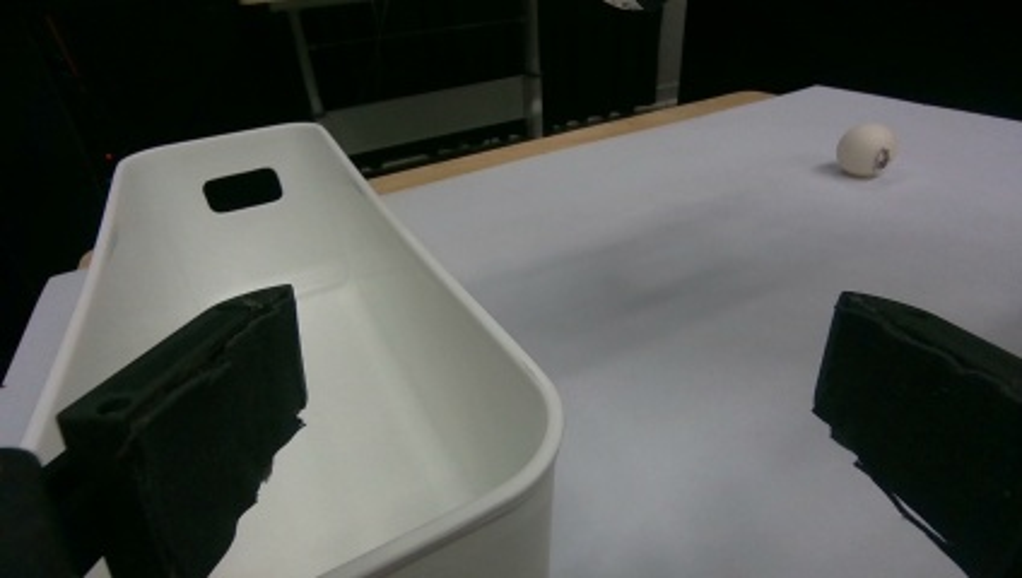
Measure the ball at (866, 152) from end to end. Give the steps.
Actual size ~ 3.8 cm
Opposite edges: (866, 126), (866, 177)
Apparent size = 177 - 126 = 51 px
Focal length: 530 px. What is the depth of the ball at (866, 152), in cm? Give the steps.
Depth = focal length * actual size / apparent size = 530 * 3.8 / 51 = 39.5 cm
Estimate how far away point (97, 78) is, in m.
1.687
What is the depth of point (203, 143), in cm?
28.0
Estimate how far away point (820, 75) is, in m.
1.005
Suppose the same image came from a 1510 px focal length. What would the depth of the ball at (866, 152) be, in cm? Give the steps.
Depth = focal length * actual size / apparent size = 1510 * 3.8 / 51 = 112.5 cm
